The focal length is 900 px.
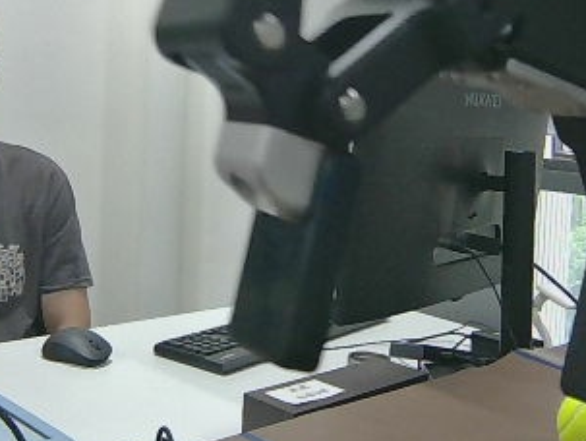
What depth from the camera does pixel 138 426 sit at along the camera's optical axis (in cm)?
106.0

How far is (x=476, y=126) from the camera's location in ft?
3.902

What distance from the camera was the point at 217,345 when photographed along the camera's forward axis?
53.09 inches

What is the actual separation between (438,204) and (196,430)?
400 millimetres

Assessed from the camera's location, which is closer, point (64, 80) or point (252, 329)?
point (252, 329)

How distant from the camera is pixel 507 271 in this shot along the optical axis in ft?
3.857

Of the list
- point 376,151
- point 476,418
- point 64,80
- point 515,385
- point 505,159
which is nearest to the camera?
point 476,418

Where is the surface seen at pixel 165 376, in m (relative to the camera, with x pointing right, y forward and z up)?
(-0.173, 1.240, -0.209)

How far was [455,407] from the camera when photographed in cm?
87.6

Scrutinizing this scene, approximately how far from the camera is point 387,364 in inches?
44.24

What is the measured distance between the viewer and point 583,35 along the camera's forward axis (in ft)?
0.675

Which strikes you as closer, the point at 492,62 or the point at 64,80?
the point at 492,62

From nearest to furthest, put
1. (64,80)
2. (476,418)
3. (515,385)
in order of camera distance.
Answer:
(476,418) < (515,385) < (64,80)

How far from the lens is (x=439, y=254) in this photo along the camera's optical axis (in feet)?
3.813

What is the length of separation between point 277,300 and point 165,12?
66 millimetres

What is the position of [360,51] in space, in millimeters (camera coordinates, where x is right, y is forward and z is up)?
(14, 186, 36)

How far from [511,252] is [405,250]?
0.539 feet

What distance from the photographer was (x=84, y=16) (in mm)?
2674

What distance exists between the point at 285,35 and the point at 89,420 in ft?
3.147

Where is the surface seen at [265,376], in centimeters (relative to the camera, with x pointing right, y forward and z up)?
(-3.7, 126.2, -21.2)

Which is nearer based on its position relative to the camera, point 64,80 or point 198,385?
point 198,385

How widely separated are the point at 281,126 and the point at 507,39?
5.6cm

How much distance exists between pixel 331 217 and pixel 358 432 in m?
0.642
